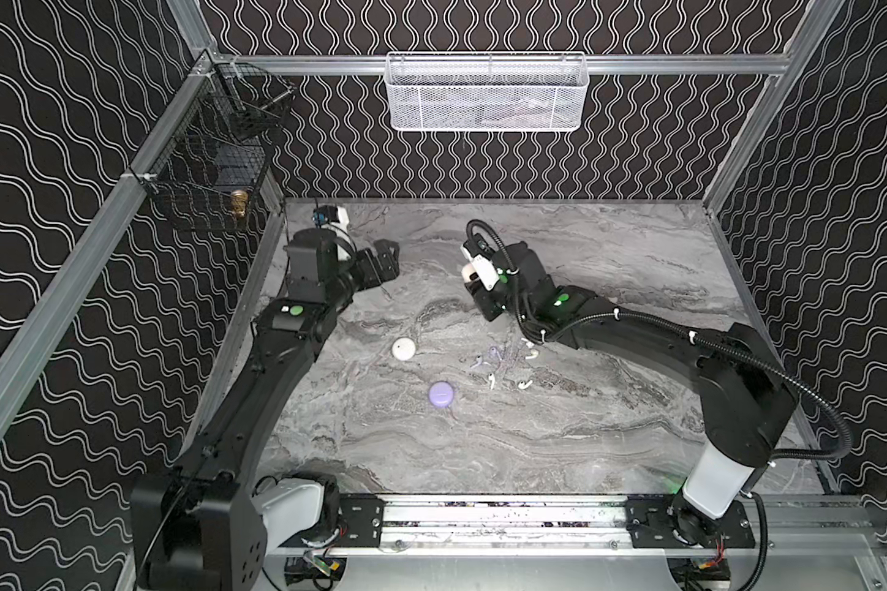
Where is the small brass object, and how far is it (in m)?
(240, 197), 0.834 m
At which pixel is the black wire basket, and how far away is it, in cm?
(210, 161), 94.3 cm
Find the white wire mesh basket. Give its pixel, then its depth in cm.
(527, 97), 96.3 cm
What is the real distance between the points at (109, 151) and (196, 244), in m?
0.265
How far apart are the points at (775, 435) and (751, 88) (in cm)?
81.5
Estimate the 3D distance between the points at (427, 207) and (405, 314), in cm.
33.4
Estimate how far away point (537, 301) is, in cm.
67.0
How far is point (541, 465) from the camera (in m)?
0.825
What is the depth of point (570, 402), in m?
0.897
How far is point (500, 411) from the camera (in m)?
0.884
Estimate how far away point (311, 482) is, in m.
0.657
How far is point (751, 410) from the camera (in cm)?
47.0
